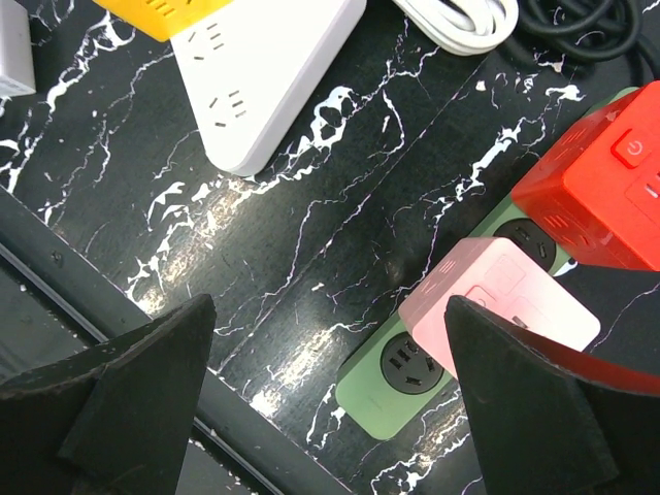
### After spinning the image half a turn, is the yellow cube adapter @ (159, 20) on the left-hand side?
no

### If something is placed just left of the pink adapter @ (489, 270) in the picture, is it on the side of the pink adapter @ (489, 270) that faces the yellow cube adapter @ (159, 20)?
yes

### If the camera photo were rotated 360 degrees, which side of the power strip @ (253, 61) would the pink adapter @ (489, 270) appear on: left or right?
right

